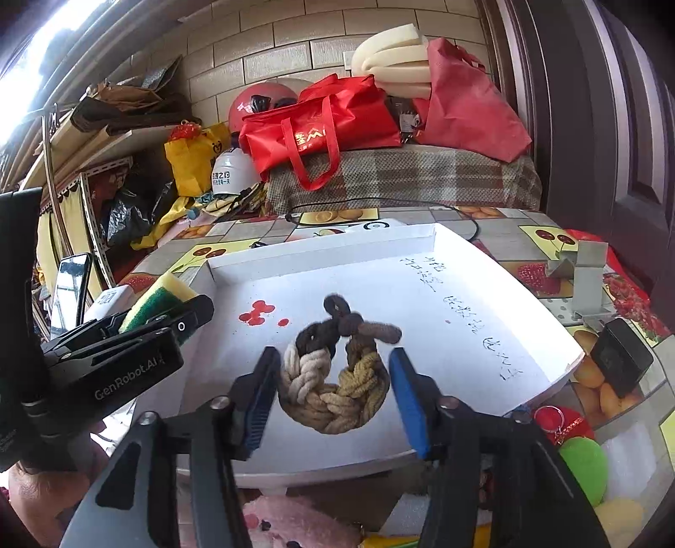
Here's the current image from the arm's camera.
> Next, the distance between point 406,393 and point 120,291. Report lengths in millimeters. A rough figure will do.
370 mm.
> distance from camera to point 201,413? Report lengths in millimeters. A rough figure will do.
69 mm.
> Which is closest to the camera between point 334,119 and point 311,507?
Point 311,507.
> I'd like the distance from the camera to point 120,291. Report lengths in millimeters. A rough figure will do.
268 mm.
> Is point 406,393 less than 190 mm out from the lens?
Yes.
